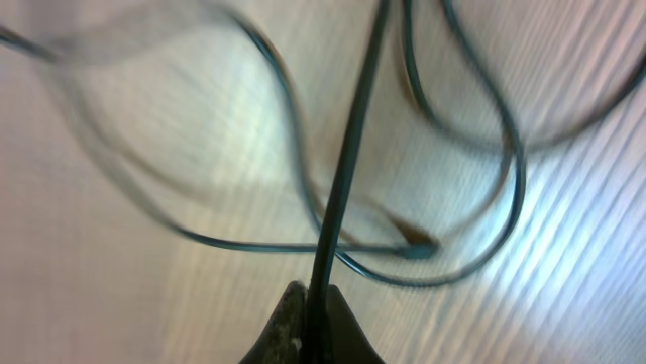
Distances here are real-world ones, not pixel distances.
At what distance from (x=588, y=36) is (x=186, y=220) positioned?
24.1 cm

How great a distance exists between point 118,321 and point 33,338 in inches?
2.71

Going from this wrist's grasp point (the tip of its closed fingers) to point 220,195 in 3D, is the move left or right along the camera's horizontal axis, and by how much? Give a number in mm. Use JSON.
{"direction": "left", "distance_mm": 60}

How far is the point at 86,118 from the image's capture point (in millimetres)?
189

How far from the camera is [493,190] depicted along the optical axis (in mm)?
186

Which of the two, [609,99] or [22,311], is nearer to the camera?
[609,99]

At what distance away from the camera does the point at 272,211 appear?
19.8cm

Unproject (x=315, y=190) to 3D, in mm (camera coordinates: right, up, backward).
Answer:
(-3, -6, -193)

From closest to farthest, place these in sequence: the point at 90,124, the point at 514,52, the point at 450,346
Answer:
the point at 514,52 < the point at 90,124 < the point at 450,346

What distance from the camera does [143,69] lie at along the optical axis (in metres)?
0.179

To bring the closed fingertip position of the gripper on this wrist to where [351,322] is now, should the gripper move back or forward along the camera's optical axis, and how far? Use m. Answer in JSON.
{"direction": "back", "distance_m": 0.024}

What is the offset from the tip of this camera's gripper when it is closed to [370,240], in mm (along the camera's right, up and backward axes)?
(31, -1, -104)

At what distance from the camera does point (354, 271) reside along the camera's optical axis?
8.10 inches

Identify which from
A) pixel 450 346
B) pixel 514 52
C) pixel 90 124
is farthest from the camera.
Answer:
pixel 450 346

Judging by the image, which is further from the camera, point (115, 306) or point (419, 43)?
point (115, 306)

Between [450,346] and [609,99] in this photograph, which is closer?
[609,99]

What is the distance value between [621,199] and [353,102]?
160 millimetres

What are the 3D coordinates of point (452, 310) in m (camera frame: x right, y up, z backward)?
(0.085, -0.084, -0.209)

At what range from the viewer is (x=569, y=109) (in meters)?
0.172

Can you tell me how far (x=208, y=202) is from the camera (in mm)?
199

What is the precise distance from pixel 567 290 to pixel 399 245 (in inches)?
4.26

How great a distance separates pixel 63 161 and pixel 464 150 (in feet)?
0.778

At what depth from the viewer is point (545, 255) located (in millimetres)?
194

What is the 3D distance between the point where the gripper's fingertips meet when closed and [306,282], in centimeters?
12.0

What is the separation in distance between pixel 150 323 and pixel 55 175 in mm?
115

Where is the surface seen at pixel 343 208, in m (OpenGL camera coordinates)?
(0.014, -0.017, -0.195)

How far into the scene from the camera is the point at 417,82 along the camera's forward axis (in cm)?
17.3
